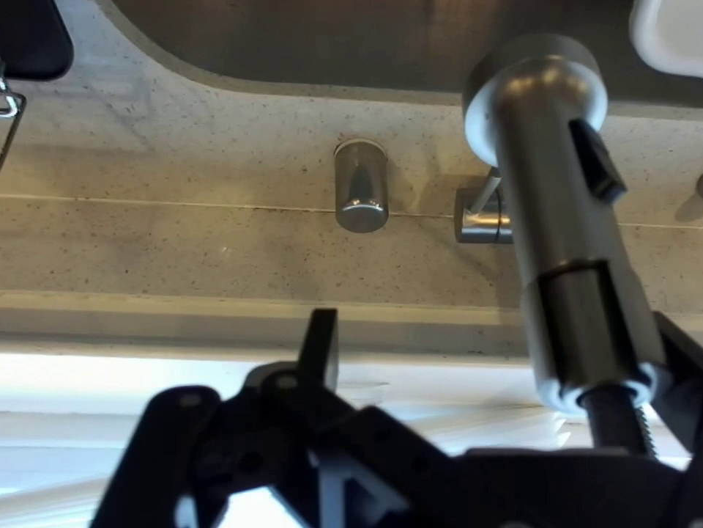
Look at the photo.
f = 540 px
how far away is the countertop at (235, 147) from the camera in this shot
45.4 cm.
How much distance separates the camera from pixel (221, 298)?
45.4 cm.
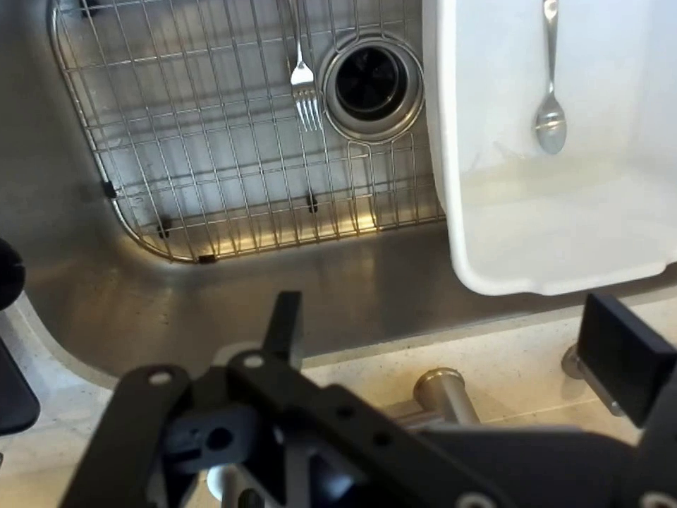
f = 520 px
how far away is the spoon at (550, 124) from the camera in this shot
62.4 cm.
How much distance separates the camera from the fork at (305, 84)?
58.6 cm.
